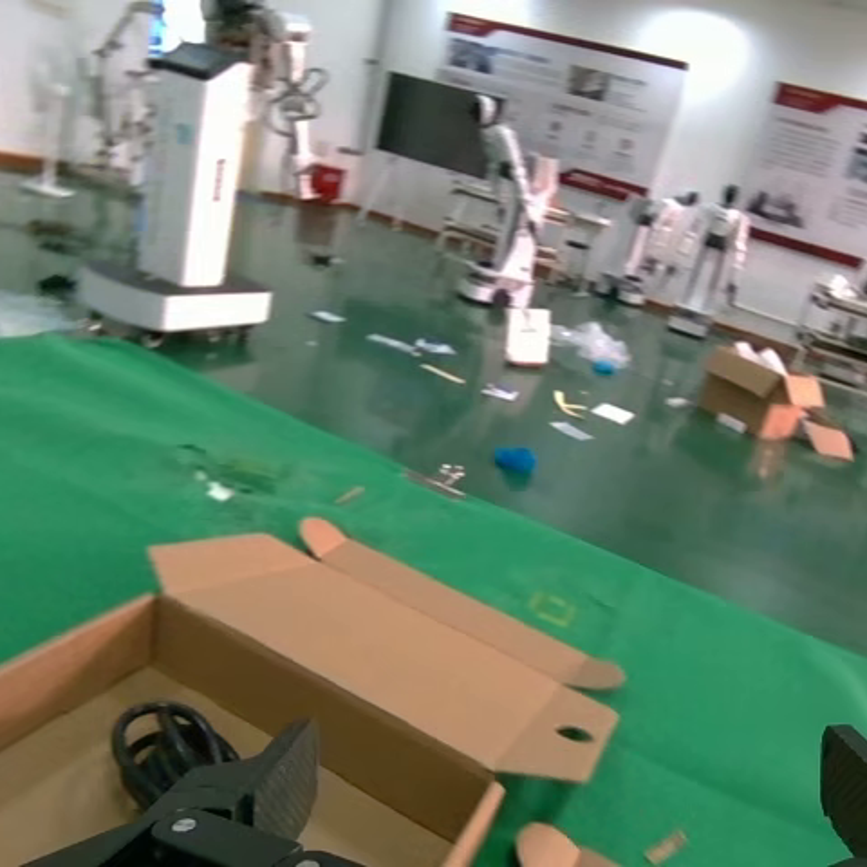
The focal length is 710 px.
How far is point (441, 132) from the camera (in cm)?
690.4
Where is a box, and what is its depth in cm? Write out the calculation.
Pixel: (746, 392)
Edges: (707, 380), (803, 413)
Span in the image = √((803 − 707)² + (413 − 380)²) = 102 px
True span ≈ 60.0 cm
Depth = focal length × true span ÷ span in the image = 710 × 60.0 ÷ 102 = 417.6 cm
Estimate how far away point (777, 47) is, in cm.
616.2
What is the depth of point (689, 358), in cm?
583.7
